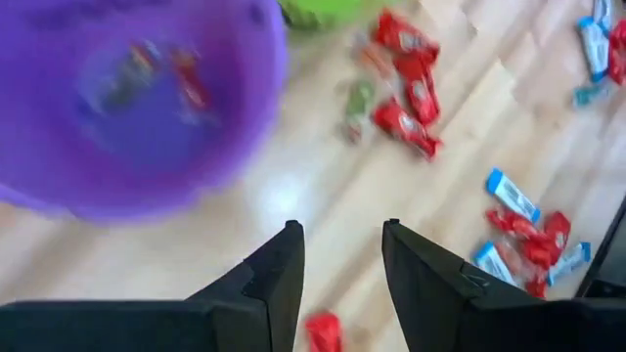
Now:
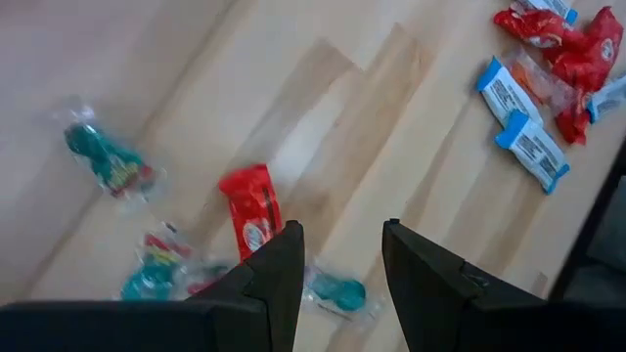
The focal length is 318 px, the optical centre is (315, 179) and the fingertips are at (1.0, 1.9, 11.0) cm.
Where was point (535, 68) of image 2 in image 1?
[512, 251]
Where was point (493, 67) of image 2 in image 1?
[486, 247]
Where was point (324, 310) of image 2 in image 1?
out of view
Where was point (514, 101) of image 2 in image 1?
[497, 270]
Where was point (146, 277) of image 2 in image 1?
out of view
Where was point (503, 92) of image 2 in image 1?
[490, 264]
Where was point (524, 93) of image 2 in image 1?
[504, 265]
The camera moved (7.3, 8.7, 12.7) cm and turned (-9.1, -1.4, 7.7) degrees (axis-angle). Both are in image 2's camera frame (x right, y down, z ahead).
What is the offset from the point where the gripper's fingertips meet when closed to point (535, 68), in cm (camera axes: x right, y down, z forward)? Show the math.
Match in image 1: (512, 251)
Lens distortion: small
Without the rotation = (512, 251) rotated by (9.1, 1.4, -7.7) degrees = (524, 173)
Shift in y = 173 - 68 = 105 px
Pixels from centre = 173 - 179 = -6 px
Depth = (focal length × move down - pixels from centre × move ahead) / shift = (318 × 8.7 - (-6) × 12.7) / 105 = (2766.6 - (-76.2)) / 105 = 2842.8 / 105 = 27.1 cm
Right of the camera ≈ 19.0 cm
Down from the camera ≈ -9.5 cm
Offset = (right, down, depth) - fingertips = (19.0, -9.5, 27.1) - (1.0, 1.9, 11.0) = (18.0, -11.4, 16.1) cm
Between the fingers? no
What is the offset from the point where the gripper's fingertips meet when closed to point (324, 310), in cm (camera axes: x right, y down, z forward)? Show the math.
Match in image 1: out of view, so can't triangulate
Depth ≈ 23.6 cm
Right of the camera = (x - centre x) × depth / focal length = (324 - 315) × 23.6 / 318 = 0.7 cm
Down from the camera = (y - centre y) × depth / focal length = (310 - 179) × 23.6 / 318 = 9.7 cm
Offset = (right, down, depth) - fingertips = (0.7, 9.7, 23.6) - (1.0, 1.9, 11.0) = (-0.3, 7.8, 12.6) cm
Between the fingers? no
